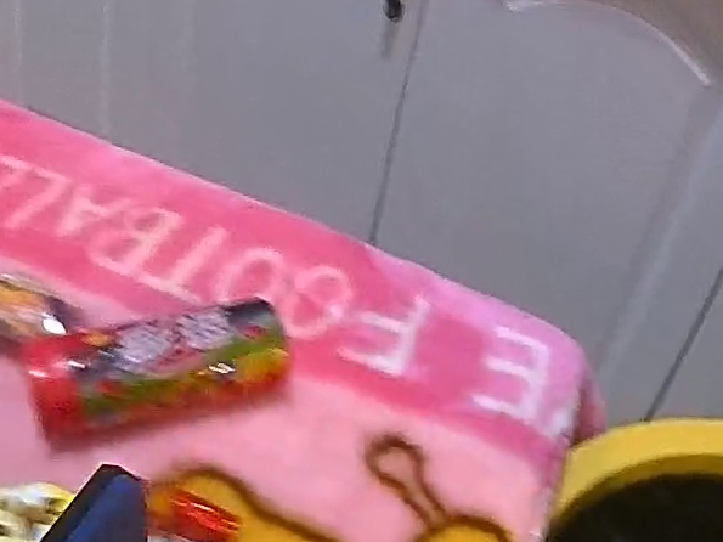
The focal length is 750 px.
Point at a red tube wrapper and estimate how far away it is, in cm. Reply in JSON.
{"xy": [94, 379], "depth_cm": 21.7}
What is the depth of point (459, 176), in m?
0.828
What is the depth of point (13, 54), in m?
1.077
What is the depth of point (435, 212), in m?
0.865
